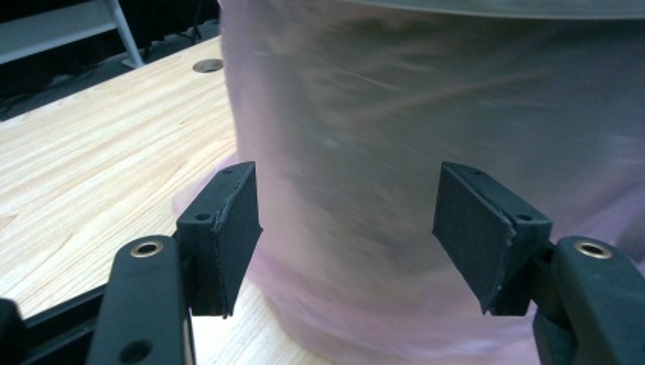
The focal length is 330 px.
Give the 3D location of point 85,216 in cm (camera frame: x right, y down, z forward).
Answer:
(-20.1, 3.0, 27.9)

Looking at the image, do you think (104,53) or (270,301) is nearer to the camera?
(270,301)

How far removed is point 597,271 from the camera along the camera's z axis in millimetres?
60

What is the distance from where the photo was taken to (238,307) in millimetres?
220

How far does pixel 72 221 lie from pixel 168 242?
272 mm

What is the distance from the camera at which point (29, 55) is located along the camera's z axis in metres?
1.676

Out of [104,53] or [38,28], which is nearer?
[38,28]

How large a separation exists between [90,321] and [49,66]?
229.9cm

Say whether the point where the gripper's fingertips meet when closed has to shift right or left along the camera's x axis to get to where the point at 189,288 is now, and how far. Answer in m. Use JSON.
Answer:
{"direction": "left", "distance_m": 0.039}

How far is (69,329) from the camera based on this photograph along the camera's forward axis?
62mm

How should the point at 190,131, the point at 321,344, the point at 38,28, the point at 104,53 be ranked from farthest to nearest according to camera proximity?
the point at 104,53 → the point at 38,28 → the point at 190,131 → the point at 321,344

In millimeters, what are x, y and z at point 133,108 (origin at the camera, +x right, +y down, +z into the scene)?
(-233, -91, 407)

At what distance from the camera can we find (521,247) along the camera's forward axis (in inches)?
2.83

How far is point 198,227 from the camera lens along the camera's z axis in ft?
0.233

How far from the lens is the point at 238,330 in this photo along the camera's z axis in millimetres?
209

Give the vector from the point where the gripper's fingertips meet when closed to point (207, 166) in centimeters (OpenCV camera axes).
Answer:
(-12.2, -2.2, 21.2)

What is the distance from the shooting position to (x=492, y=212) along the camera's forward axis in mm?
78

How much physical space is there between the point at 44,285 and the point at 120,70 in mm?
2063

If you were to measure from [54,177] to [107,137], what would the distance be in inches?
2.67

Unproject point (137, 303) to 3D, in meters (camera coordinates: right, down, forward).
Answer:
(-0.030, 0.020, 0.054)

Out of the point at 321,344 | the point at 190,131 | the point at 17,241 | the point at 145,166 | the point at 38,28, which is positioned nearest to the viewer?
the point at 321,344

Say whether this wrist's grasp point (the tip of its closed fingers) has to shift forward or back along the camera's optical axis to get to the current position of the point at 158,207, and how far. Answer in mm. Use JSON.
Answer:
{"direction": "forward", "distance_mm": 173}

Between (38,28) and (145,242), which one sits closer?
(145,242)

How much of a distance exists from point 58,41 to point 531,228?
214.2cm

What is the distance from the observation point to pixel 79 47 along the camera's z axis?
1.820 meters

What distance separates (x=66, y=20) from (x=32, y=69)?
1.107 ft

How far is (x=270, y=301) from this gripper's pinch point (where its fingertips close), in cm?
13.9
